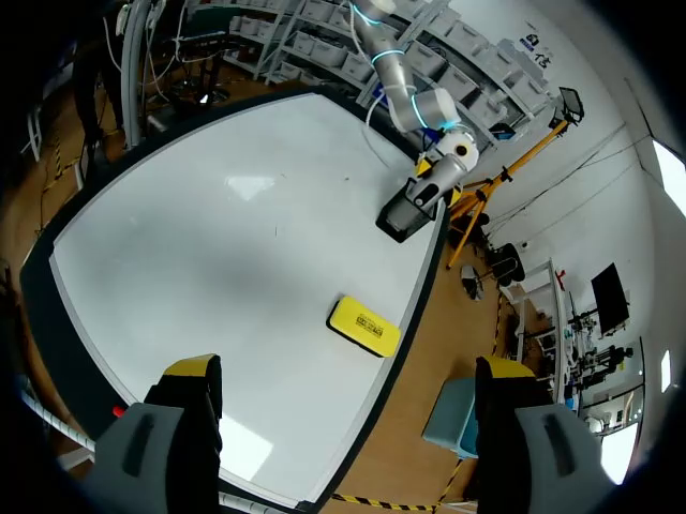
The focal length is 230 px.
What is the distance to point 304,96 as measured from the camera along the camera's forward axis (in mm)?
582

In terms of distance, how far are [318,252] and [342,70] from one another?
2.146 meters

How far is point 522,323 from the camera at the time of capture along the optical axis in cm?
187.7

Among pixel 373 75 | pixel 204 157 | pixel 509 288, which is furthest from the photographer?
pixel 509 288

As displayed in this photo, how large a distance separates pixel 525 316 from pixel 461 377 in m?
1.916

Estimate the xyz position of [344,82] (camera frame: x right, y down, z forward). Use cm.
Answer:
(-4.0, -175.9, 170.4)

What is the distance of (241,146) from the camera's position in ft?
1.250

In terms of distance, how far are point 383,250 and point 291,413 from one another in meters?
0.323

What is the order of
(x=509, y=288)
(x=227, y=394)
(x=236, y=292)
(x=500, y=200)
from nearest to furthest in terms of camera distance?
(x=227, y=394) → (x=236, y=292) → (x=500, y=200) → (x=509, y=288)

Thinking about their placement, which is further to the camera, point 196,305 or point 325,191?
point 325,191

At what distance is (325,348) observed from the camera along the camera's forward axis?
0.977ft

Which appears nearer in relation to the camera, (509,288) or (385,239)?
(385,239)

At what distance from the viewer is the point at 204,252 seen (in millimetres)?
272

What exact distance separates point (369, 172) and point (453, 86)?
1.583m

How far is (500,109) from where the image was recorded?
1.156 metres

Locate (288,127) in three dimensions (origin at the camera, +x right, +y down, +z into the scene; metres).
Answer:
(-0.146, -0.329, 0.470)

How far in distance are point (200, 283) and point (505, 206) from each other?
278.9cm

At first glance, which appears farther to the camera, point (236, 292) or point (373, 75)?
point (373, 75)

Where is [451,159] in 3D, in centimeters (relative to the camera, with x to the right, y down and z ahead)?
(16.8, -16.9, 31.4)

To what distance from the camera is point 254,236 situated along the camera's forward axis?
0.320 m

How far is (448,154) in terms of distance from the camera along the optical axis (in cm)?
31.7

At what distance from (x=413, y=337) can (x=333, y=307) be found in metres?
0.161

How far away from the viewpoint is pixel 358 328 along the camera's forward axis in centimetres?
30.6
